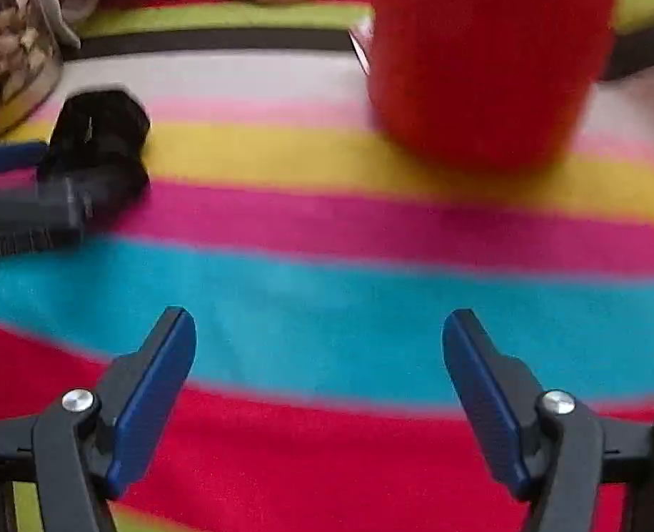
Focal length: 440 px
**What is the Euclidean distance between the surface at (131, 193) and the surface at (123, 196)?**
About 0.5 centimetres.

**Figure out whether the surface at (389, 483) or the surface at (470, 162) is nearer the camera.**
The surface at (389, 483).

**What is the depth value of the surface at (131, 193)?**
About 21.8 centimetres.

